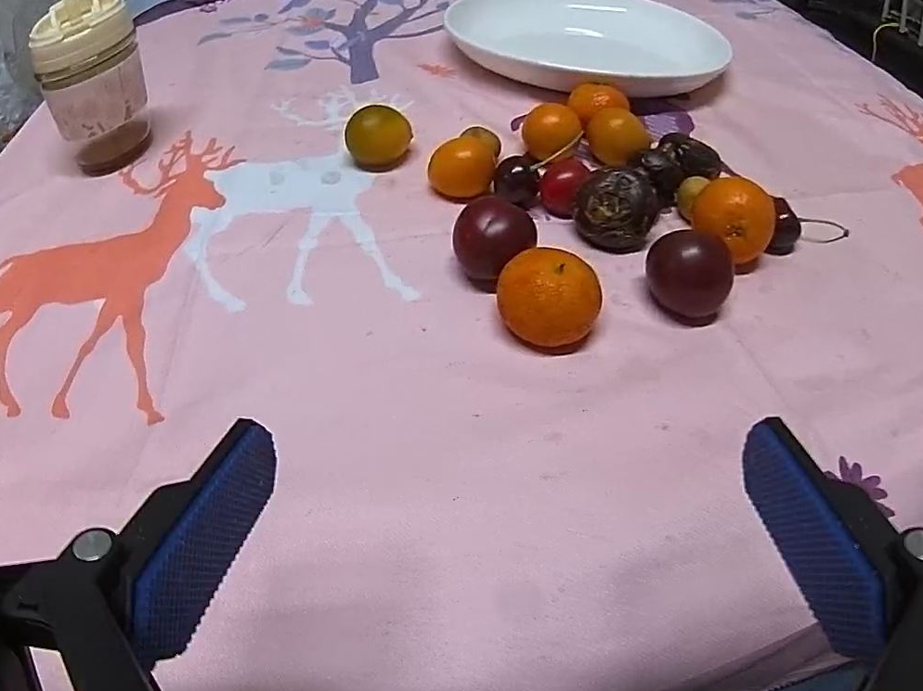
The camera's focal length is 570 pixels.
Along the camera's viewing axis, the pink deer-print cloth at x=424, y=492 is 186 millimetres out.
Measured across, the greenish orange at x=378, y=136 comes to 43 millimetres.
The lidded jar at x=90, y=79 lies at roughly 290 millimetres from the camera.
